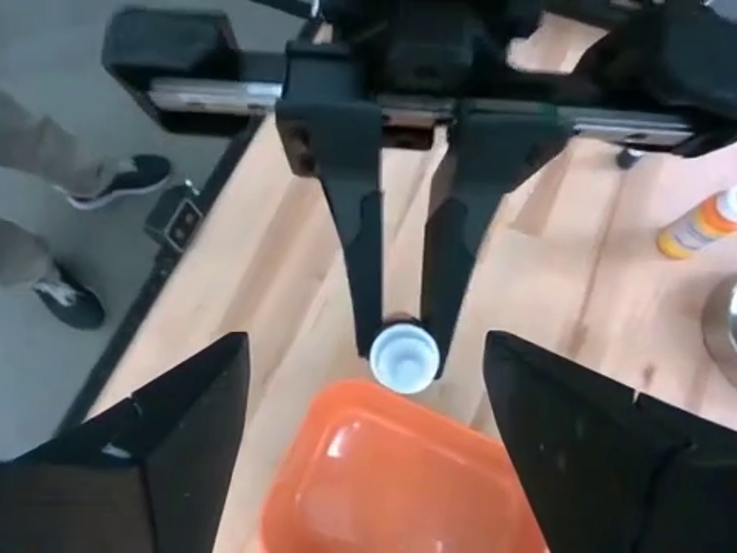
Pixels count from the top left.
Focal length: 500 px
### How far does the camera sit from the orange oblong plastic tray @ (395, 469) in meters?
0.433

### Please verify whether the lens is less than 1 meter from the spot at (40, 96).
no

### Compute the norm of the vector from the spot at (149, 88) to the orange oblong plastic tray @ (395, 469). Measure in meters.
0.373

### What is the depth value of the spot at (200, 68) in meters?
0.140

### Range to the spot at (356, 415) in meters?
0.444

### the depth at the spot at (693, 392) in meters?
0.465

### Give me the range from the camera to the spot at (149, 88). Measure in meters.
0.149

